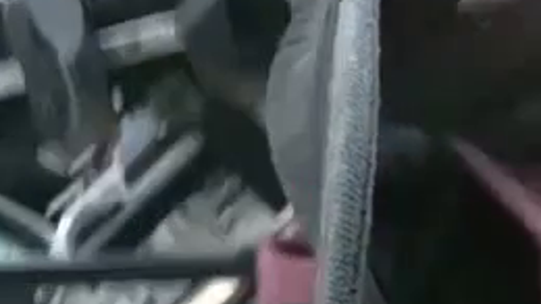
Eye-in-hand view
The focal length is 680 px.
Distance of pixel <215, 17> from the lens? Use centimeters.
Looks like 22.9 centimeters.

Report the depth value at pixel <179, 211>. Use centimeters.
Maybe 103.4 centimeters.

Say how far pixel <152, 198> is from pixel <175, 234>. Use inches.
My estimate is 2.5 inches.

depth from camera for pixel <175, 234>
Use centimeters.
The depth is 102.8 centimeters.

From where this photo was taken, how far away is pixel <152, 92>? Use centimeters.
Close to 29.0 centimeters.

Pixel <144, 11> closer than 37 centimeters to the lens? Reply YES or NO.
YES

